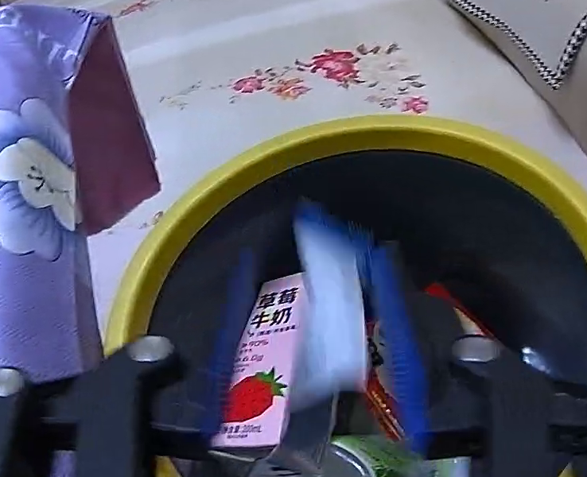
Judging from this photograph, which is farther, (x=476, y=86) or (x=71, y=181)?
(x=476, y=86)

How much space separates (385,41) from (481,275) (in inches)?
38.97

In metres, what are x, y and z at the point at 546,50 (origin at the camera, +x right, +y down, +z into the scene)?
(0.459, -0.321, 0.749)

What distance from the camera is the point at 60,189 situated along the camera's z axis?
250mm

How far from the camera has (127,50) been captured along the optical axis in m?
1.370

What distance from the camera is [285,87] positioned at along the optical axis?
42.75 inches

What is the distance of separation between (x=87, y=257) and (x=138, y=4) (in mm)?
1656

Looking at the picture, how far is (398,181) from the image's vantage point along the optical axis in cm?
27.1

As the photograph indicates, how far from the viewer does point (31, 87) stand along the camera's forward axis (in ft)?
0.942

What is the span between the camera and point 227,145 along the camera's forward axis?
99.9 centimetres

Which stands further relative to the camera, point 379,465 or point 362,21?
point 362,21

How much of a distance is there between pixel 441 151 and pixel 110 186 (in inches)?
15.14

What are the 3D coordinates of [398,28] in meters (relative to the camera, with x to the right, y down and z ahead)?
(0.271, -0.535, 1.154)

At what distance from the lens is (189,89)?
1160mm

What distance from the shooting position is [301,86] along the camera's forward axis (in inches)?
42.54

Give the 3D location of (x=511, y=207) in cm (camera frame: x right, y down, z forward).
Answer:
(11.4, -1.3, 23.8)

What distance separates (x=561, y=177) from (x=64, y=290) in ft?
0.783

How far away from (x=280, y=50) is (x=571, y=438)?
124.1cm

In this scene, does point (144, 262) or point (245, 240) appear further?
point (245, 240)

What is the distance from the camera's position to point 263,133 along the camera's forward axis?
100.1 centimetres

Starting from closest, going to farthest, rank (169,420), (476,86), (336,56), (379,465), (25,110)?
(169,420)
(379,465)
(25,110)
(476,86)
(336,56)

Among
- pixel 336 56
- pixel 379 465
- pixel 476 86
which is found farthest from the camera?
pixel 336 56

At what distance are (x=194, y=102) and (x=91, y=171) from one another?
0.700 m
